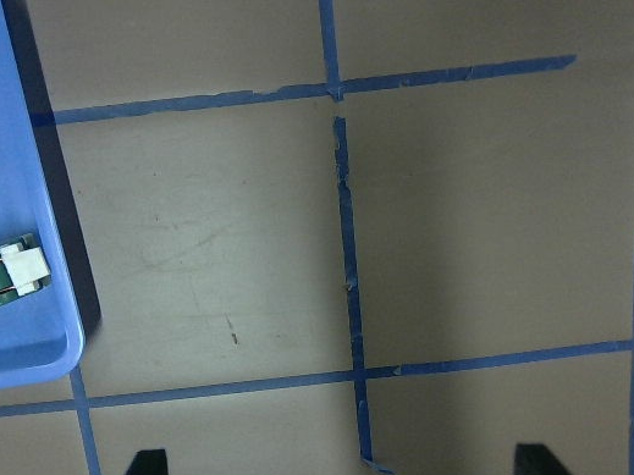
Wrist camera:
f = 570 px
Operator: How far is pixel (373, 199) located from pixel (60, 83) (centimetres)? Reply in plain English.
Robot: The distance separating pixel (373, 199) and pixel (60, 83) is roughly 25.7 centimetres.
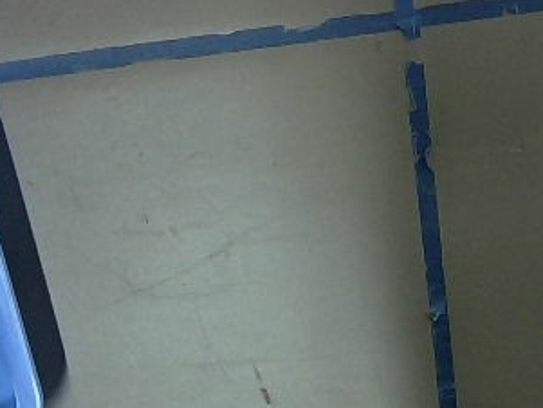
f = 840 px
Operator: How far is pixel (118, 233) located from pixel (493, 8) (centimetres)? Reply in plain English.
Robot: The distance separating pixel (118, 233) and pixel (493, 8) is roughly 23.1 centimetres.
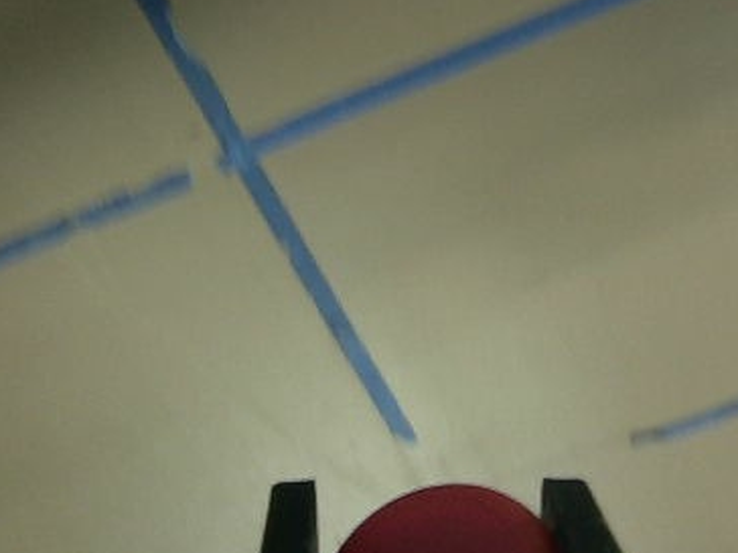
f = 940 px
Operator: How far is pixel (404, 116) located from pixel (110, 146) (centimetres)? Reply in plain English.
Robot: The distance separating pixel (404, 116) and pixel (110, 146) is roughly 11.0 centimetres.
